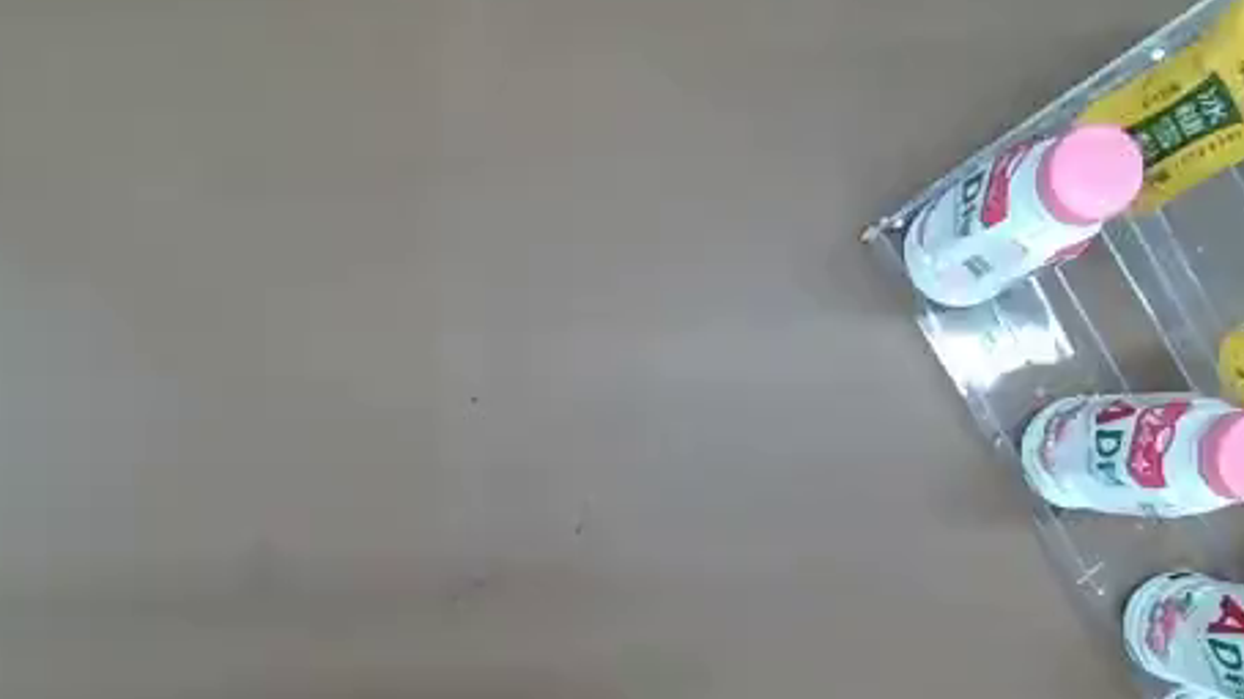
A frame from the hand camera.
I need the width of the pink cap near <1089, 176>. 0.041 metres
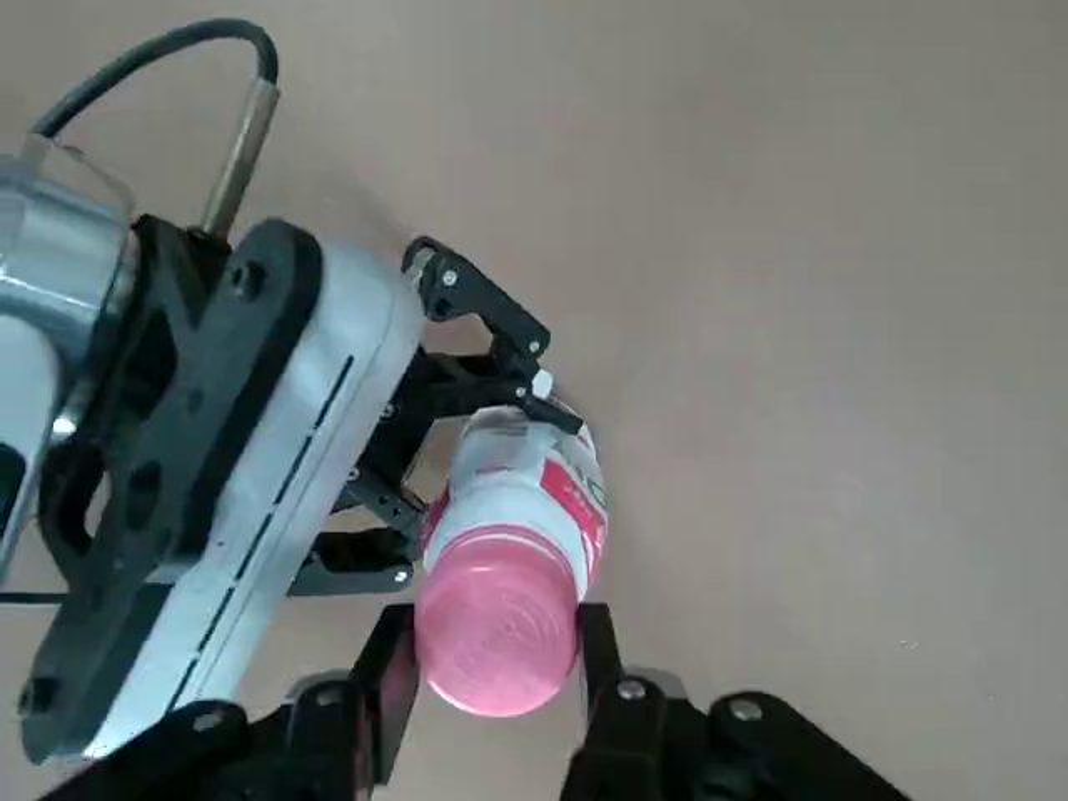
I need the width of the bottle near <518, 521>. 0.046 metres
